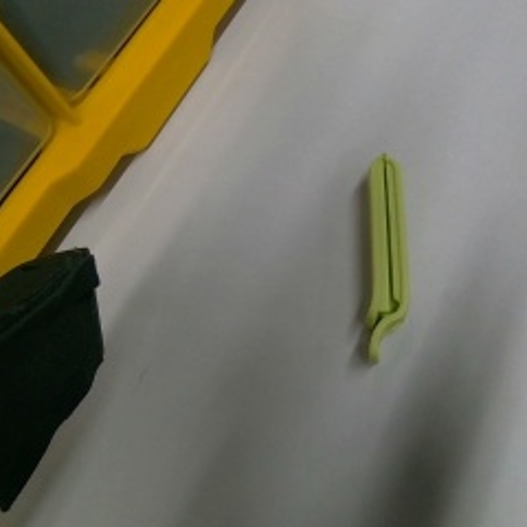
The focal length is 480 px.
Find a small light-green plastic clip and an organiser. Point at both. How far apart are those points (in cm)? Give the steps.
Small light-green plastic clip: pixel (389, 255), depth ≈ 14.5 cm
Organiser: pixel (1, 121), depth ≈ 14.1 cm
Difference in the image plane ≈ 12.3 cm
Depth difference = 14.5 - 14.1 = 0.4 cm
Total distance = sqrt(difference in the image plane^2 + depth difference^2) = sqrt(12.3^2 + 0.4^2) = 12.3 cm
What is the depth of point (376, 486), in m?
0.13
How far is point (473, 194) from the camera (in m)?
0.16
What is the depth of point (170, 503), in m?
0.13
